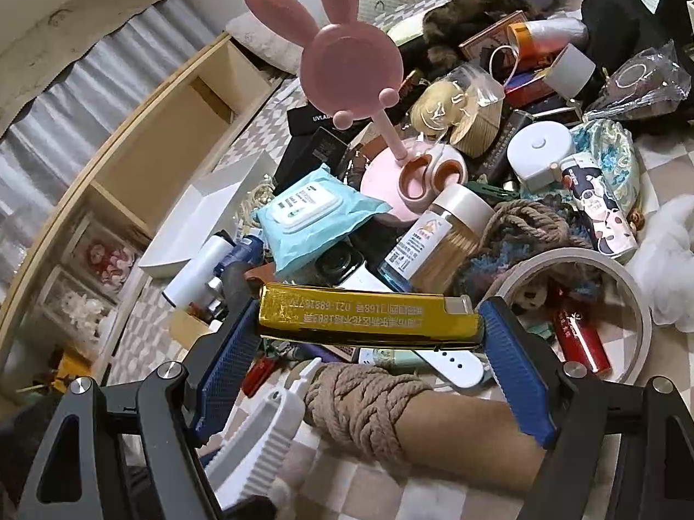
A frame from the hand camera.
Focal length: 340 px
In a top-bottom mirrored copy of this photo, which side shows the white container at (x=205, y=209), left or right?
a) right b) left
b) left
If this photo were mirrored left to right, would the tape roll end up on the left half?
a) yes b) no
a) yes
